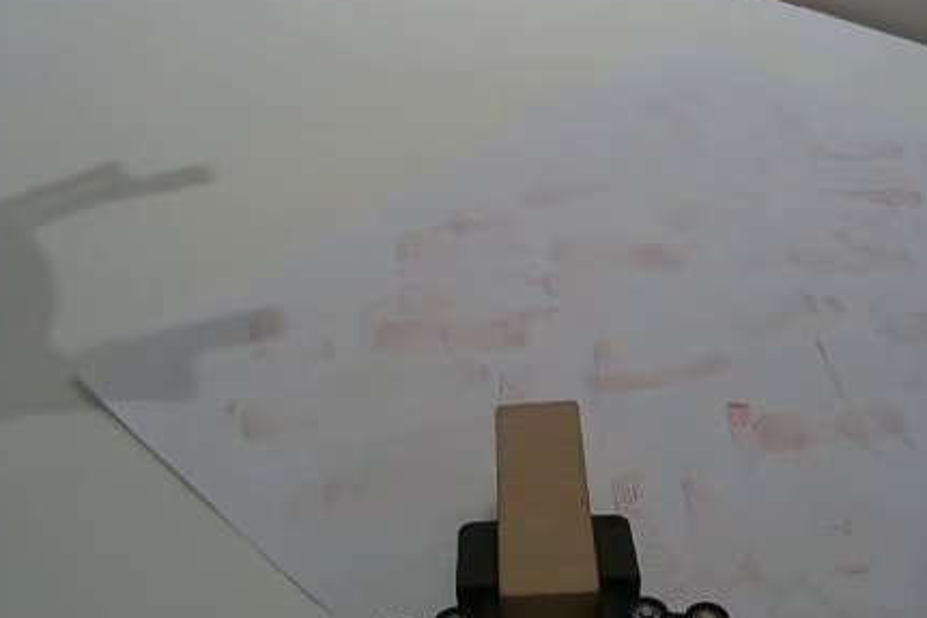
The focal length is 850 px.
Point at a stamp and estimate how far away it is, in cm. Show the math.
Position in the image: (540, 470)
Edges: (498, 537), (593, 534)
Span in the image = √((593 − 498)² + (537 − 534)²) = 95 px
True span ≈ 1.8 cm
Depth = focal length × true span / span in the image = 850 × 1.8 / 95 = 16.1 cm
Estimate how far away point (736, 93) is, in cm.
35.3
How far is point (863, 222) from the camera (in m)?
0.294
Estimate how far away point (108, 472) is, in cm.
20.5
